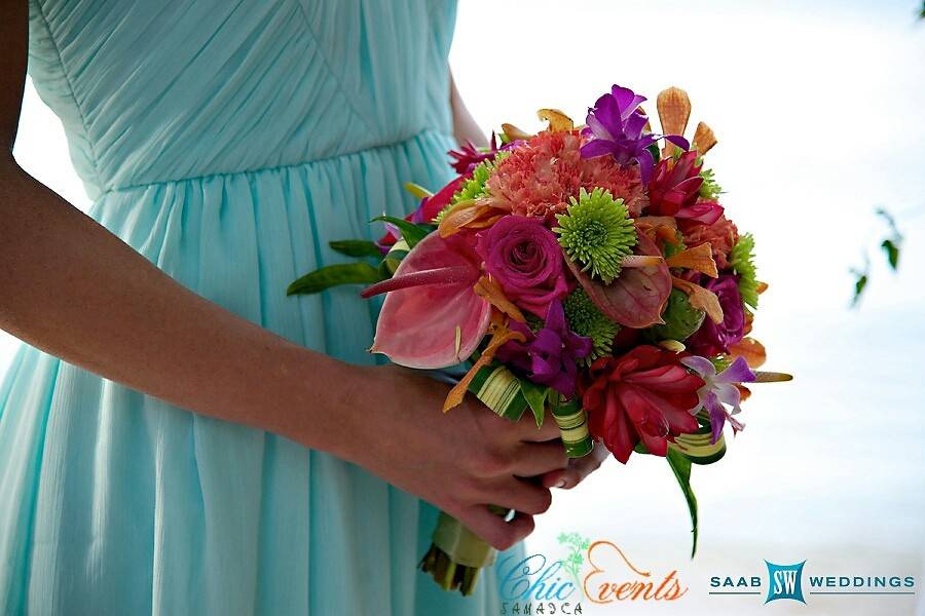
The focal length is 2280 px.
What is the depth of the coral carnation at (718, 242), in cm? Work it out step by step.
Opposite edges: (685, 244), (738, 230)
Physical size ≈ 2.9 cm
Apparent size = √((738 − 685)² + (244 − 230)²) = 55 px
Distance = focal length × physical size ÷ apparent size = 2280 × 2.9 ÷ 55 = 120.2 cm
